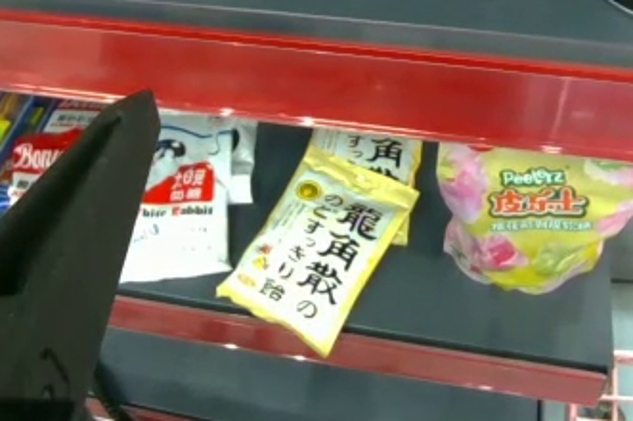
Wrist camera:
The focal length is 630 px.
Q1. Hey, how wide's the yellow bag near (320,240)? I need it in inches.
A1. 5.0 inches

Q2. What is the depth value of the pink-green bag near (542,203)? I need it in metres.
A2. 0.533 metres

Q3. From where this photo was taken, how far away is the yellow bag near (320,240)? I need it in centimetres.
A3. 66.0 centimetres

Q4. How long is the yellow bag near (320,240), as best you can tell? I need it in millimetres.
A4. 187 millimetres

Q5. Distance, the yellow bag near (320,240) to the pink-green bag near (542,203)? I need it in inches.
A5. 9.4 inches

